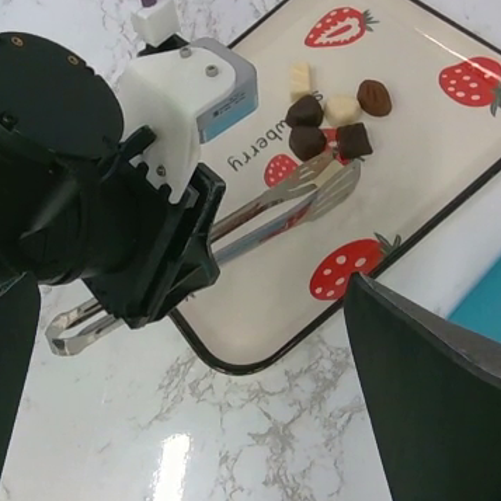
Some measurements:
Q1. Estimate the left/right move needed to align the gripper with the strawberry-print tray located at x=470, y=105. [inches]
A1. 9.3 inches right.

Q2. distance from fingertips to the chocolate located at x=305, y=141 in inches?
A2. About 13.9 inches.

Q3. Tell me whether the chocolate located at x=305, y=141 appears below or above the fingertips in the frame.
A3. Above.

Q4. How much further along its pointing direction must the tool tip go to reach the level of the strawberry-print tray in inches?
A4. About 11.1 inches.

